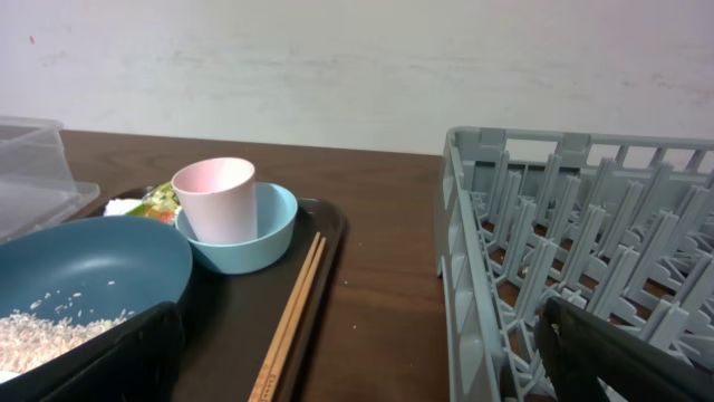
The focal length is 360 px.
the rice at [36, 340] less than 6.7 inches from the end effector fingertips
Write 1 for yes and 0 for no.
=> 0
